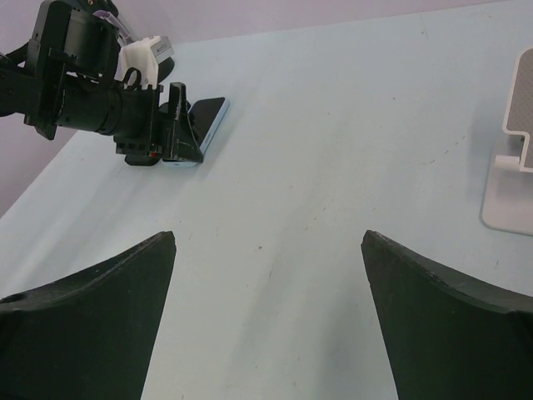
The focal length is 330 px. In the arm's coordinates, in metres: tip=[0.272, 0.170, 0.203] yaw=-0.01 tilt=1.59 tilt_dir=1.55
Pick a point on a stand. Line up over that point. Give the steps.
Stand: at (510, 158)
Where the gripper would land: (349, 349)
Offset right in the picture ≈ 0.156 m
Offset up in the picture ≈ 0.102 m
Picture right, in the arm's axes = (cos(yaw), sin(yaw)) = (cos(-0.01), sin(-0.01)) = (1.000, -0.010)
Picture up, in the arm's axes = (-sin(yaw), cos(yaw)) = (0.010, 1.000)
Move = offset right × picture right + offset up × picture up = 0.156 × (1.000, -0.010) + 0.102 × (0.010, 1.000) = (0.157, 0.100) m
Target = tip + move = (0.272, 0.170) + (0.157, 0.100) = (0.429, 0.270) m
Length of the move = √(0.157² + 0.100²) = 0.186 m
Already lined up (within 0.02 m)? 0.186 ≥ 0.02, so no
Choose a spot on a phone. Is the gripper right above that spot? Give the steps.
Phone: at (210, 117)
Where the gripper would land: (349, 349)
Offset right in the picture ≈ -0.167 m
Offset up in the picture ≈ 0.374 m
Picture right, in the arm's axes = (cos(yaw), sin(yaw)) = (cos(-0.01), sin(-0.01)) = (1.000, -0.010)
Picture up, in the arm's axes = (-sin(yaw), cos(yaw)) = (0.010, 1.000)
Move = offset right × picture right + offset up × picture up = -0.167 × (1.000, -0.010) + 0.374 × (0.010, 1.000) = (-0.163, 0.376) m
Target = tip + move = (0.272, 0.170) + (-0.163, 0.376) = (0.109, 0.546) m
Length of the move = √((-0.163)² + 0.376²) = 0.410 m
Lined up (within 0.02 m)? 0.410 ≥ 0.02, so no
